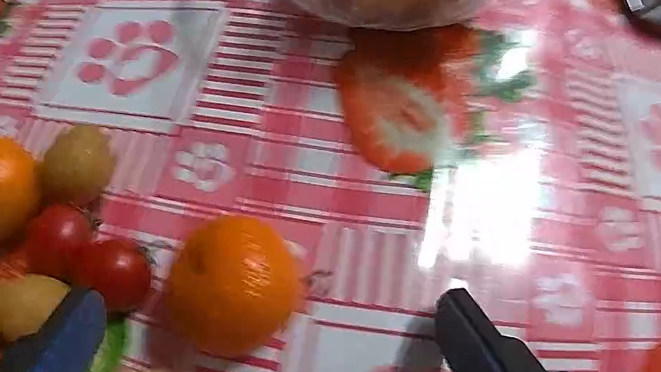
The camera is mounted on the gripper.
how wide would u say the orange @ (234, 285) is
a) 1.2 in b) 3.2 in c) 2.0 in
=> a) 1.2 in
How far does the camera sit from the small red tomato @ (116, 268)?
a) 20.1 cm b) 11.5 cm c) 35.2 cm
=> b) 11.5 cm
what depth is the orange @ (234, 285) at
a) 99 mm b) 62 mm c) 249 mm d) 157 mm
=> a) 99 mm
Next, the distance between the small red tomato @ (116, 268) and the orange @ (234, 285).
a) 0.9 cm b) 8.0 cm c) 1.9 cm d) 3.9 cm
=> d) 3.9 cm
